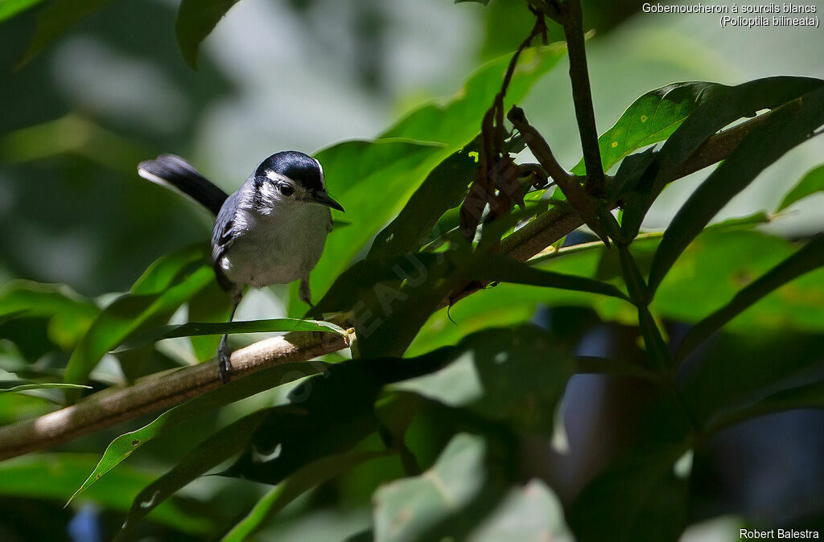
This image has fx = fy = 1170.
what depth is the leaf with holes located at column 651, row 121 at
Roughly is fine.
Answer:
Estimated at 13 inches.
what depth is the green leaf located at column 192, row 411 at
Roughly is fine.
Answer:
Estimated at 12 inches.
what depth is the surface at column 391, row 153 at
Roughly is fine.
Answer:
Estimated at 15 inches.
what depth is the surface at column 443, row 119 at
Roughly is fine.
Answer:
Estimated at 16 inches.
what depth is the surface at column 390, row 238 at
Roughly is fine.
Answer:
Estimated at 13 inches.
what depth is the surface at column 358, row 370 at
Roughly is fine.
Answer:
Estimated at 12 inches.
